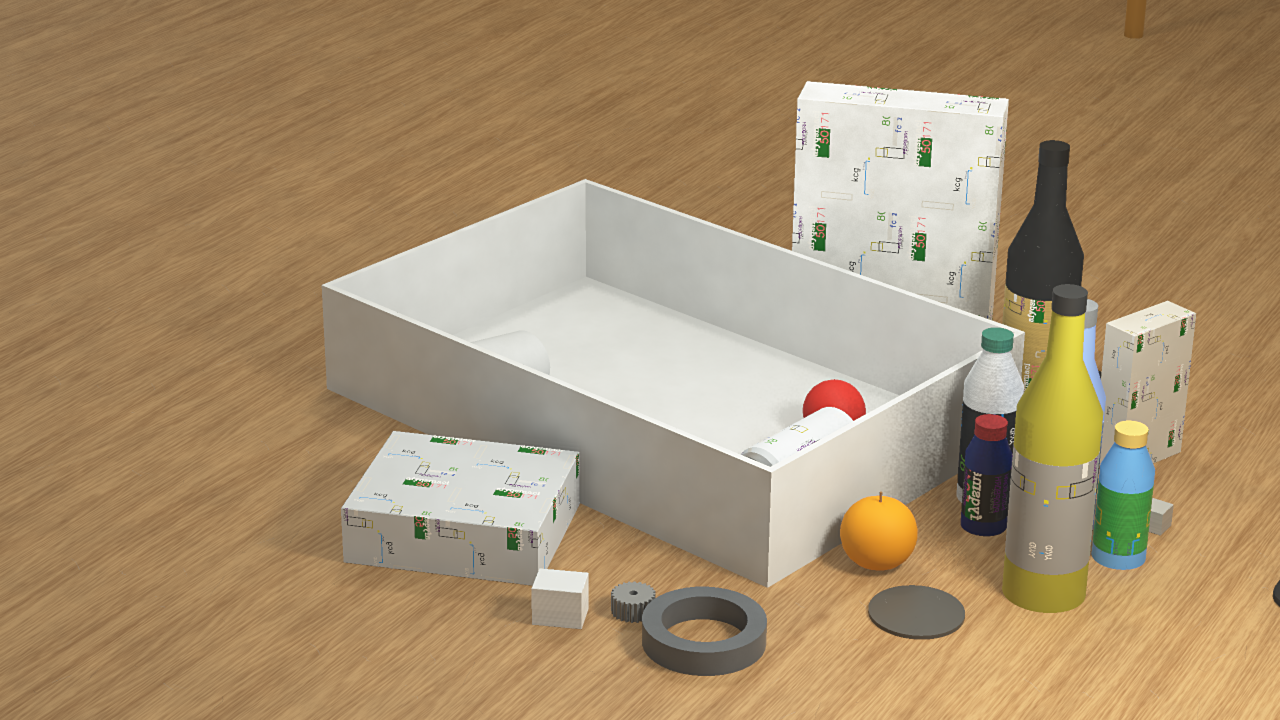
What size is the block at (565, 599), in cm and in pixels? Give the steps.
Physical span ≈ 5.0 cm
Endpoints: (532, 596), (588, 601)
Apparent span = √((588 - 532)² + (601 - 596)²) = 56 px
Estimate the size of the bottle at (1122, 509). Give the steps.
Physical span ≈ 14.2 cm
Endpoints: (1117, 568), (1132, 421)
Apparent span = √((1132 - 1117)² + (568 - 421)²) = 148 px
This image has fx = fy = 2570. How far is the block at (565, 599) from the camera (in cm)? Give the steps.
Distance = focal length × physical span / apparent span = 2570 × 5.0 / 56 = 229.5 cm
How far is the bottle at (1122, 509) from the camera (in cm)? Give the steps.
Distance = focal length × physical span / apparent span = 2570 × 14.2 / 148 = 246.6 cm
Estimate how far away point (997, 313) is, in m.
2.90
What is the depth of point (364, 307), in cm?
262.4
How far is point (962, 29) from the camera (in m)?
3.79
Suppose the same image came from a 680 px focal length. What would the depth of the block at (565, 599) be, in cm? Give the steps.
Distance = focal length × physical span / apparent span = 680 × 5.0 / 56 = 60.7 cm
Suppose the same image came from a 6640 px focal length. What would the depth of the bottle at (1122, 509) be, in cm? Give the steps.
Distance = focal length × physical span / apparent span = 6640 × 14.2 / 148 = 637.1 cm
